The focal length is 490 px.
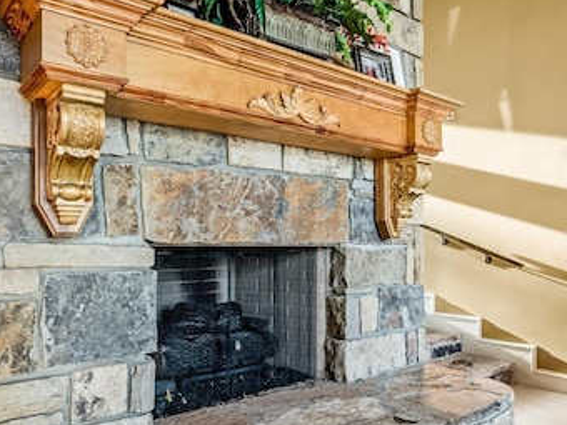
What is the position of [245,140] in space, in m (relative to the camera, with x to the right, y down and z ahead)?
(-0.14, -0.26, 1.81)

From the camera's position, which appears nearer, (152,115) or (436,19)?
(152,115)

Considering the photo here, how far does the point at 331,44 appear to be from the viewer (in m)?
1.92

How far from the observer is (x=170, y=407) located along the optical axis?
1863 millimetres

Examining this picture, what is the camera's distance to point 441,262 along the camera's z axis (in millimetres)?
4143

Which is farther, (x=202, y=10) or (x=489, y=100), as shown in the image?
(x=489, y=100)

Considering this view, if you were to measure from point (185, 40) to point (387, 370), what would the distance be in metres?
1.68

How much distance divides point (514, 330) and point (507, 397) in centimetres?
189

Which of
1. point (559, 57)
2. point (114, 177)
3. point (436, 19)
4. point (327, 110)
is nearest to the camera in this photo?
point (114, 177)

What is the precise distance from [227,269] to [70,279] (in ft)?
3.95

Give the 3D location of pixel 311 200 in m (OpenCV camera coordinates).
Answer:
(0.11, -0.04, 2.00)

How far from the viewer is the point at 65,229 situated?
1300 mm

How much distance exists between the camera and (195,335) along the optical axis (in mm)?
2129

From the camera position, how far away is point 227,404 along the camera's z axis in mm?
1805

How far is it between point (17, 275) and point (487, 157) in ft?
12.0

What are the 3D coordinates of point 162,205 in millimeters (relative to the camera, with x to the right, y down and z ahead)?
(-388, -17, 1537)

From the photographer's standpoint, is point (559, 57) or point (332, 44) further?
point (559, 57)

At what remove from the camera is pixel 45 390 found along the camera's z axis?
1.26 meters

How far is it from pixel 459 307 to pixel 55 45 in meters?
3.67

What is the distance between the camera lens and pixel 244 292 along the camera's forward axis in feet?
8.18

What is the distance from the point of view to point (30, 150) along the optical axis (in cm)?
131

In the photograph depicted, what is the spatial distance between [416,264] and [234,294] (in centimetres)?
94

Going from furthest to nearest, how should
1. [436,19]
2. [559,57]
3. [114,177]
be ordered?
[436,19] → [559,57] → [114,177]
